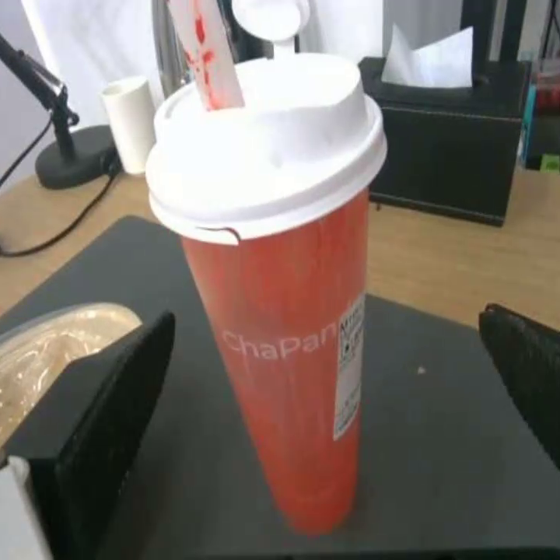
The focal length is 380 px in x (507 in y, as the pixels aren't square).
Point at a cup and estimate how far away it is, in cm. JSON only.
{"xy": [288, 327], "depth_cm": 13.6}
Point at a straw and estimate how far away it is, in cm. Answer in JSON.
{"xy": [206, 55], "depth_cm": 10.0}
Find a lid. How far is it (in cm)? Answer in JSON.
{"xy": [267, 164], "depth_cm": 10.7}
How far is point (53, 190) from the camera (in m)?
0.59
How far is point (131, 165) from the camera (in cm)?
56.9
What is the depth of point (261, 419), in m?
0.17
